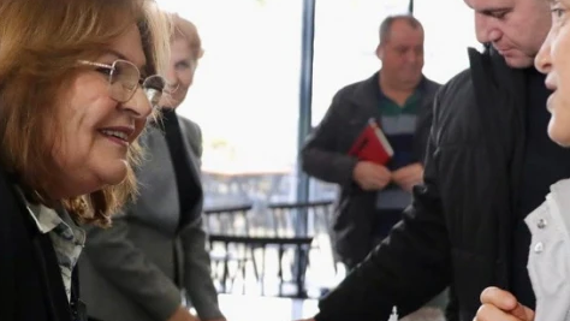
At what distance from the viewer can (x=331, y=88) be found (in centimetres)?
868

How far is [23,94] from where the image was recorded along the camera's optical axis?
1463 millimetres

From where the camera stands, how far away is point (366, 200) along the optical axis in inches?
207

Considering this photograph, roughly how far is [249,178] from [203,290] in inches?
202

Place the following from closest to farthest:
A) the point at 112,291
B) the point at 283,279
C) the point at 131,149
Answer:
1. the point at 131,149
2. the point at 112,291
3. the point at 283,279

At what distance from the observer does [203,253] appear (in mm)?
3510

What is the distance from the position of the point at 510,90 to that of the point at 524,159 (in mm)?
146

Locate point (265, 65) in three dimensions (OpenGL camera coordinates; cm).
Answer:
(-14, 68, -846)

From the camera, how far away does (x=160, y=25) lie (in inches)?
66.4

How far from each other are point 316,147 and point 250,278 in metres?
2.59

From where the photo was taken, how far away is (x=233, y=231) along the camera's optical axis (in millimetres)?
7936

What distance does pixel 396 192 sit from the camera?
17.3ft

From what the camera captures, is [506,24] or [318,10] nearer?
[506,24]

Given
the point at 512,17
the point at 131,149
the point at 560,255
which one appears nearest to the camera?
the point at 560,255

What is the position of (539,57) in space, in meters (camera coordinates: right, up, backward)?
(0.28, 0.11, -1.33)

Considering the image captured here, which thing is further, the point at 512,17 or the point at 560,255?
the point at 512,17

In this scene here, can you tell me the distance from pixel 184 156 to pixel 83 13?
1.85 m

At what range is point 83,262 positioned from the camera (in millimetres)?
3219

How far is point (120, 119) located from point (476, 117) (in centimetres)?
114

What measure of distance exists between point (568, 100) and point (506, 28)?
3.90ft

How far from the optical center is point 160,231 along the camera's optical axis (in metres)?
3.36

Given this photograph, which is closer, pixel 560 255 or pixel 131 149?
pixel 560 255

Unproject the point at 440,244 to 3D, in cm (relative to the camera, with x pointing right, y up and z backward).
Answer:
(36, -20, -271)
